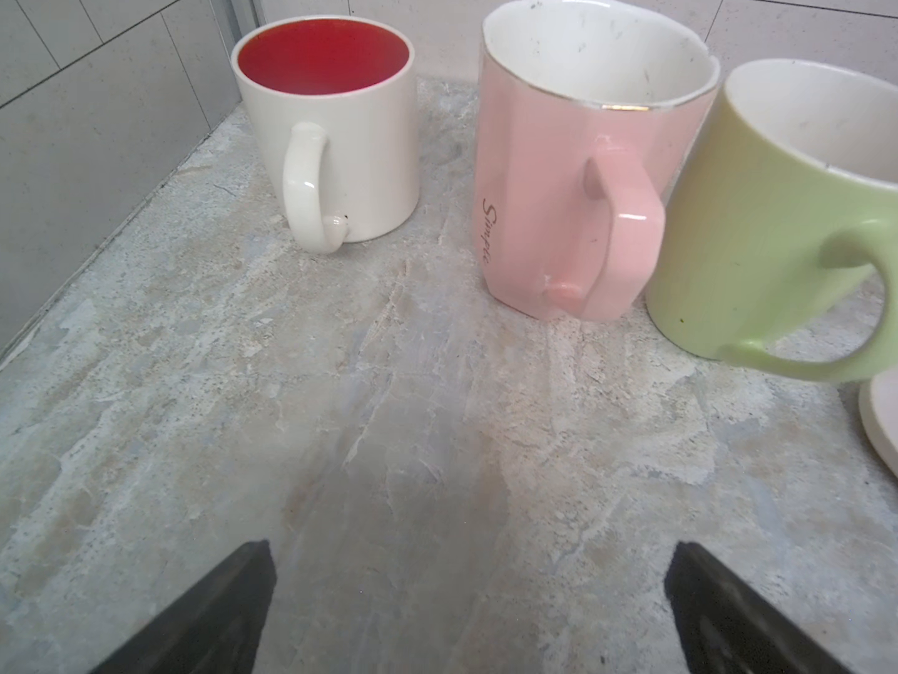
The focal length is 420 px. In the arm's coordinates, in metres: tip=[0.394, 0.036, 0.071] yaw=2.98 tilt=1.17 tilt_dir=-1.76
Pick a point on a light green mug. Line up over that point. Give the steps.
Light green mug: pixel (766, 233)
Going straight down, the gripper lands at: (454, 614)
Offset right in the picture ~ 0.104 m
Offset up in the picture ~ 0.092 m
Picture right, in the arm's axes = (cos(yaw), sin(yaw)) = (cos(2.98), sin(2.98)) = (-0.987, 0.161)
Picture up, in the arm's axes = (-sin(yaw), cos(yaw)) = (-0.161, -0.987)
Move = offset right * picture right + offset up * picture up = 0.104 * (-0.987, 0.161) + 0.092 * (-0.161, -0.987) = (-0.117, -0.074) m
New position = tip + move = (0.394, 0.036) + (-0.117, -0.074) = (0.277, -0.038) m
Length of the move = sqrt((-0.117)**2 + (-0.074)**2) = 0.138 m
Lined up before moving (within 0.02 m)? 0.138 >= 0.02, so no
